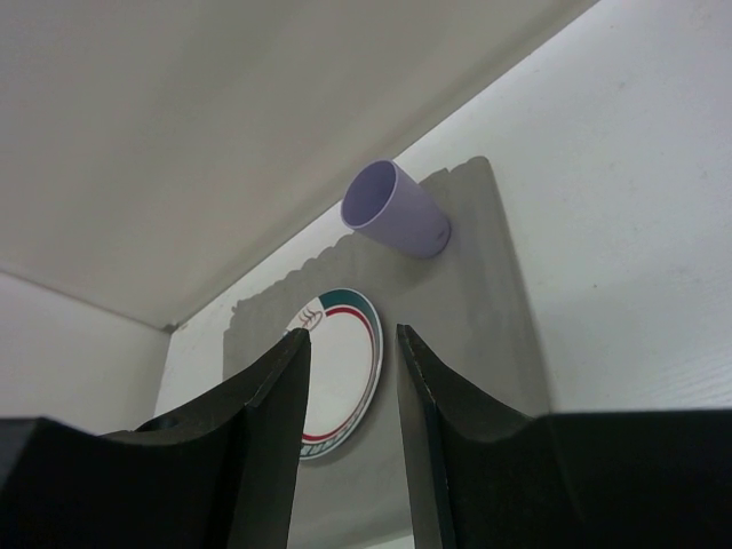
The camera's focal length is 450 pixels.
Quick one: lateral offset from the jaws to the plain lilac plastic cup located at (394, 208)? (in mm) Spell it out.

right: thirty millimetres

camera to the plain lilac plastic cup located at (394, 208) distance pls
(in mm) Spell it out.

four hundred twenty-four millimetres

